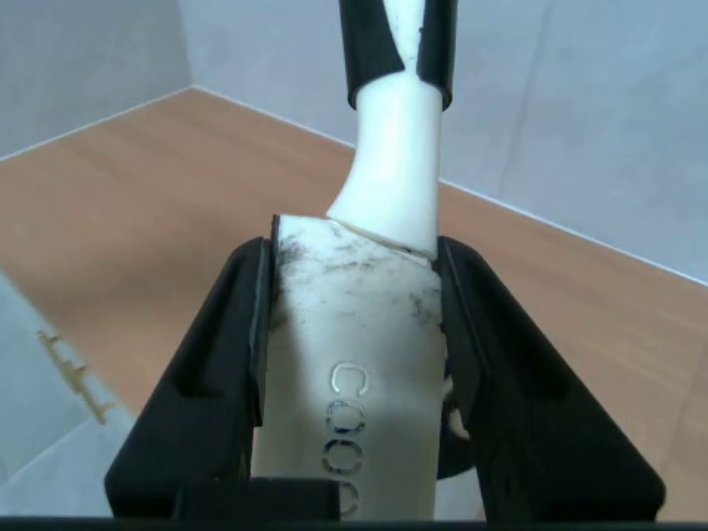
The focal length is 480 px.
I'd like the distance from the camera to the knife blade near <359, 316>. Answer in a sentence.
In this image, the depth of the knife blade near <359, 316> is roughly 114 millimetres.

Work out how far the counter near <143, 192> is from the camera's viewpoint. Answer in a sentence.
Looking through the camera, the counter near <143, 192> is about 799 millimetres away.

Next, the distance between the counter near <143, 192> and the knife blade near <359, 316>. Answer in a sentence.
A string stretched from the counter near <143, 192> to the knife blade near <359, 316> would measure 786 millimetres.

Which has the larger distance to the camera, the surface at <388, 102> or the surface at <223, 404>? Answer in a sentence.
Of the surface at <388, 102> and the surface at <223, 404>, the more distant from the viewpoint is the surface at <388, 102>.

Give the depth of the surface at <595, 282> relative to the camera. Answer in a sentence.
The camera's distance to the surface at <595, 282> comes out to 665 millimetres.

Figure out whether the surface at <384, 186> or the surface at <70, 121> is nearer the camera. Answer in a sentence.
Of the surface at <70, 121> and the surface at <384, 186>, nearest the camera position is the surface at <384, 186>.

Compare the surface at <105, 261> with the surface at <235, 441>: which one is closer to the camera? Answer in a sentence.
From the camera's viewpoint, the closer of the surface at <105, 261> and the surface at <235, 441> is the surface at <235, 441>.

